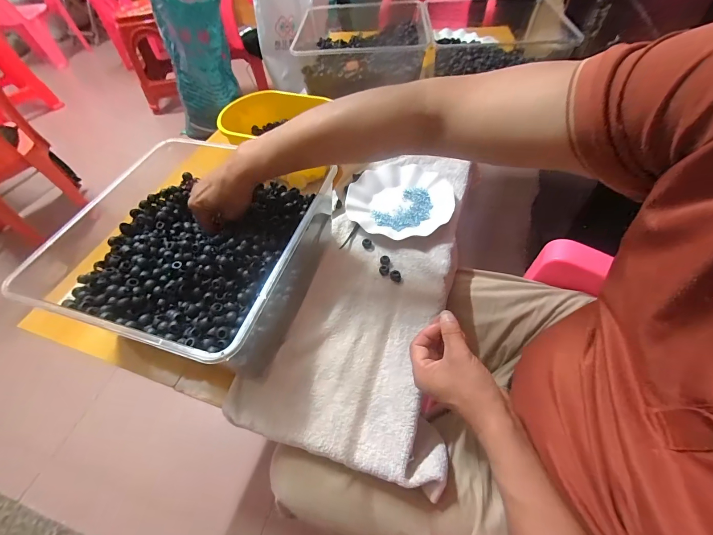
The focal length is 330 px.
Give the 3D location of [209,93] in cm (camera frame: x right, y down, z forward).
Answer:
(-64.0, -75.7, 142.2)

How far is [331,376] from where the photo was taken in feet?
1.356

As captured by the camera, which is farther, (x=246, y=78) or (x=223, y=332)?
(x=246, y=78)

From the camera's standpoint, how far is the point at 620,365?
280mm

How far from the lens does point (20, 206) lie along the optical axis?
4.318ft

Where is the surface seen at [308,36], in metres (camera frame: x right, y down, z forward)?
(-0.206, -0.982, 1.393)

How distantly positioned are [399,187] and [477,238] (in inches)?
20.98

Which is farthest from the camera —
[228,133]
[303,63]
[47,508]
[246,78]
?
[246,78]

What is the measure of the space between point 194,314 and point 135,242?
6.20 inches

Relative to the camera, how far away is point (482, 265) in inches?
43.07

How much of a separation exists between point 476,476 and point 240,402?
0.966 ft

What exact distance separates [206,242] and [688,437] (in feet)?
1.647

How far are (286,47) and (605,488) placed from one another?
5.452 ft

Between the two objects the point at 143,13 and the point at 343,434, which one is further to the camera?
the point at 143,13

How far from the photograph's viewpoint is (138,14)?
4.887 ft

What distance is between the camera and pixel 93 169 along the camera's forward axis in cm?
190.8

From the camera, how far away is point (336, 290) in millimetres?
485

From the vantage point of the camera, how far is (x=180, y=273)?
41.7 centimetres

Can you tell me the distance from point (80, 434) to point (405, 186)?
0.951 m

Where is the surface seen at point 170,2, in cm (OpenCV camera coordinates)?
(-66.0, -93.7, 115.7)

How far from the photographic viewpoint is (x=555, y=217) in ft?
3.114

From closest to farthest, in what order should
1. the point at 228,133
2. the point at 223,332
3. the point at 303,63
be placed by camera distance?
1. the point at 223,332
2. the point at 228,133
3. the point at 303,63

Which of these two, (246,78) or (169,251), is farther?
(246,78)
